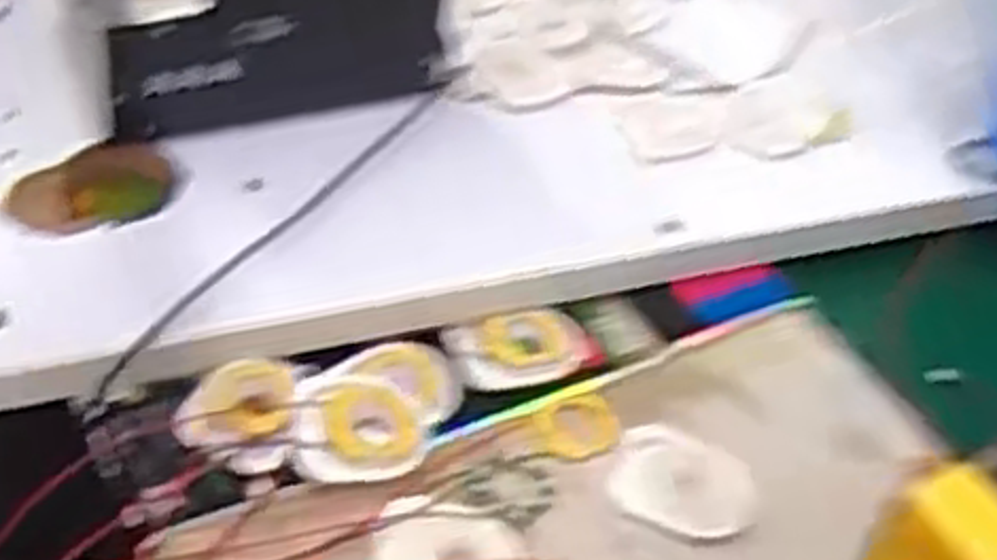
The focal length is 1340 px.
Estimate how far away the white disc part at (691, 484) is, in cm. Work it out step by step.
Opposite edges: (614, 454), (757, 516)
Real size ≈ 6.8 cm
Size in the image = √((757 - 614)² + (516 - 454)²) = 156 px
Distance = focal length × real size / size in the image = 1340 × 6.8 / 156 = 58.4 cm
